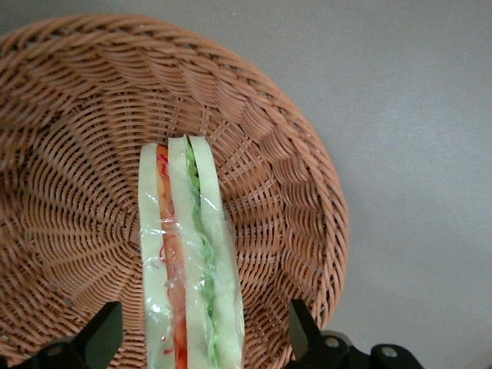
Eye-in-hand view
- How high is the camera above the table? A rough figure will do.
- 23 centimetres
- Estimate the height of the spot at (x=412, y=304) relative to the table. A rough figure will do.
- 0 centimetres
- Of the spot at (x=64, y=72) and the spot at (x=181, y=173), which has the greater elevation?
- the spot at (x=181, y=173)
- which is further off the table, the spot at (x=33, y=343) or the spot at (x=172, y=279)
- the spot at (x=172, y=279)
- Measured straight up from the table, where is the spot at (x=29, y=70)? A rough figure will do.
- 4 centimetres
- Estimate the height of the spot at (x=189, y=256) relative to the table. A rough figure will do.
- 9 centimetres
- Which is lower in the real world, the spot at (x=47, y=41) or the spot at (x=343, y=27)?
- the spot at (x=343, y=27)
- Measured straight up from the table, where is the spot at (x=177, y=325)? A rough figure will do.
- 12 centimetres
